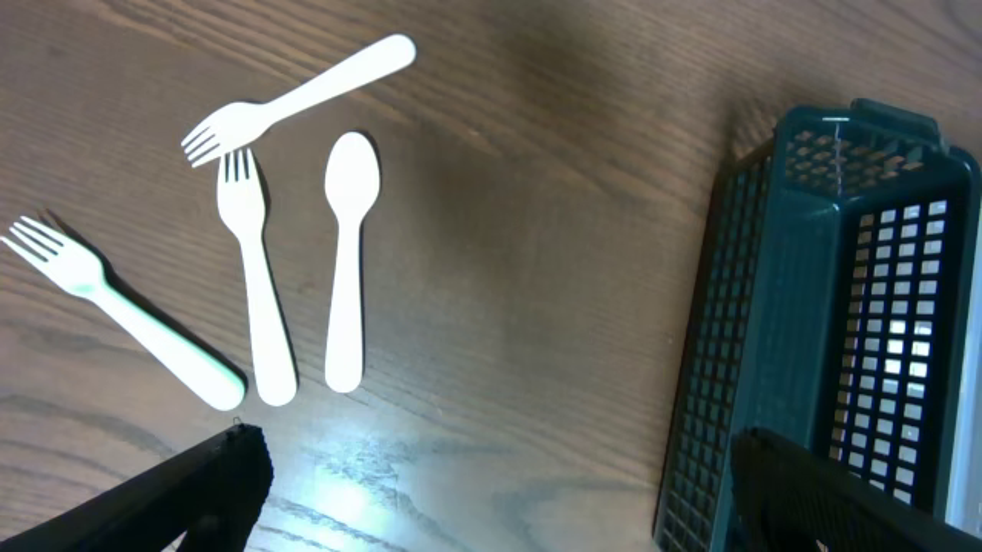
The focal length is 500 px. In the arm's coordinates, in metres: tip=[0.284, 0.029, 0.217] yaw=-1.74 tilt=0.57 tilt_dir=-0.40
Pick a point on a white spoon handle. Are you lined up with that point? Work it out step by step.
White spoon handle: pixel (346, 339)
Where the gripper would land: (440, 364)
Offset right in the picture ≈ -0.061 m
Offset up in the picture ≈ 0.016 m
Picture right, in the arm's axes = (cos(yaw), sin(yaw)) = (cos(-1.74), sin(-1.74)) = (-0.168, -0.986)
Picture up, in the arm's axes = (-sin(yaw), cos(yaw)) = (0.986, -0.168)
Move = offset right * picture right + offset up * picture up = -0.061 * (-0.168, -0.986) + 0.016 * (0.986, -0.168) = (0.026, 0.057) m
New position = tip + move = (0.284, 0.029) + (0.026, 0.057) = (0.310, 0.086) m
Distance to move = sqrt(0.026^2 + 0.057^2) = 0.063 m
Lined up (within 0.02 m)? 0.063 >= 0.02, so no
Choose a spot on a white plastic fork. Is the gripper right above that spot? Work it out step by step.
White plastic fork: pixel (240, 189)
Where the gripper would land: (440, 364)
Offset right in the picture ≈ -0.127 m
Offset up in the picture ≈ 0.108 m
Picture right, in the arm's axes = (cos(yaw), sin(yaw)) = (cos(-1.74), sin(-1.74)) = (-0.168, -0.986)
Picture up, in the arm's axes = (-sin(yaw), cos(yaw)) = (0.986, -0.168)
Move = offset right * picture right + offset up * picture up = -0.127 * (-0.168, -0.986) + 0.108 * (0.986, -0.168) = (0.128, 0.107) m
New position = tip + move = (0.284, 0.029) + (0.128, 0.107) = (0.412, 0.136) m
Distance to move = sqrt(0.128^2 + 0.107^2) = 0.167 m
Lined up (within 0.02 m)? 0.167 >= 0.02, so no
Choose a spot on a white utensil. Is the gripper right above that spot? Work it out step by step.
White utensil: pixel (52, 252)
Where the gripper would land: (440, 364)
Offset right in the picture ≈ -0.233 m
Offset up in the picture ≈ 0.067 m
Picture right, in the arm's axes = (cos(yaw), sin(yaw)) = (cos(-1.74), sin(-1.74)) = (-0.168, -0.986)
Picture up, in the arm's axes = (-sin(yaw), cos(yaw)) = (0.986, -0.168)
Move = offset right * picture right + offset up * picture up = -0.233 * (-0.168, -0.986) + 0.067 * (0.986, -0.168) = (0.105, 0.218) m
New position = tip + move = (0.284, 0.029) + (0.105, 0.218) = (0.389, 0.247) m
Distance to move = sqrt(0.105^2 + 0.218^2) = 0.242 m
Lined up (within 0.02 m)? 0.242 >= 0.02, so no
